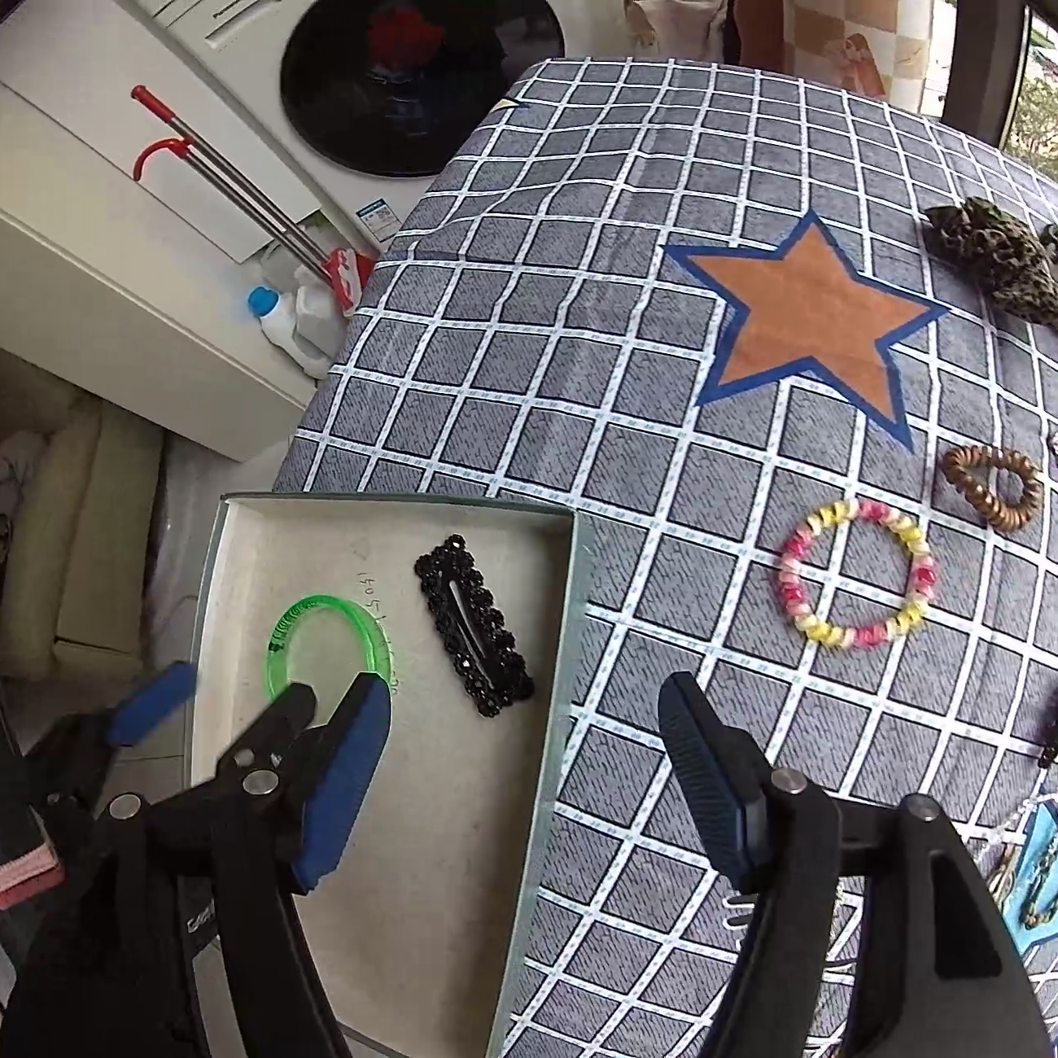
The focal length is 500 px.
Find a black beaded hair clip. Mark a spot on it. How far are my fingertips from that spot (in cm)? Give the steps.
Where the fingertips would meet: pixel (526, 693), depth ~ 12.9 cm
Black beaded hair clip: pixel (475, 627), depth ~ 21.4 cm
Ahead = object depth - fingertip depth = 21.4 - 12.9 = 8.5 cm
Right of the fingertips ~ -2.1 cm
Down from the fingertips ~ -0.5 cm
Distance = sqrt(ahead**2 + right**2 + down**2) = sqrt(8.5**2 + (-2.1)**2 + (-0.5)**2) = 8.8 cm
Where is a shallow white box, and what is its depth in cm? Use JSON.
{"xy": [243, 522], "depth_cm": 27.1}
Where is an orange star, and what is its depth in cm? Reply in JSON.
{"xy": [805, 314], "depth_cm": 20.2}
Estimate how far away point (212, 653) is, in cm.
25.3
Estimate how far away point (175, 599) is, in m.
1.114
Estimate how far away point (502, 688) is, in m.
0.208
